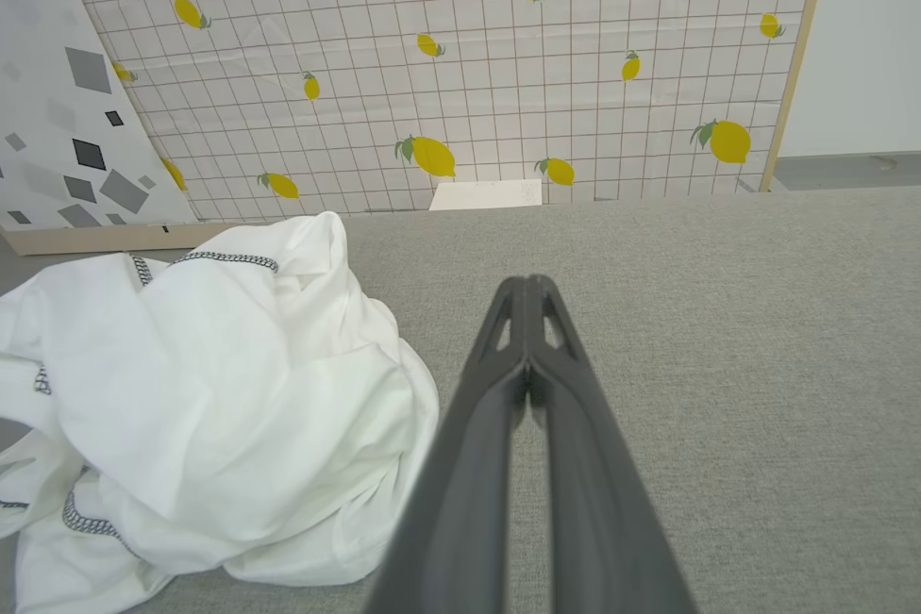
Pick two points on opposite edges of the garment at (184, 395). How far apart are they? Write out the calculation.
Real size: about 14.2 cm
Edges: (168, 265), (206, 569)
Size in the image = sqrt((206 - 168)^2 + (569 - 265)^2) = 306 px
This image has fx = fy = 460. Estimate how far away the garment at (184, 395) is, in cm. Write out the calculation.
Distance = focal length * real size / size in the image = 460 * 14.2 / 306 = 21.3 cm
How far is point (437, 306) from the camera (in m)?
0.333
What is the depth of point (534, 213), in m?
0.445
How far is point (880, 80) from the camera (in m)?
1.003
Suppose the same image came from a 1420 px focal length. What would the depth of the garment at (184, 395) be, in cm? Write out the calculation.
Distance = focal length * real size / size in the image = 1420 * 14.2 / 306 = 65.9 cm
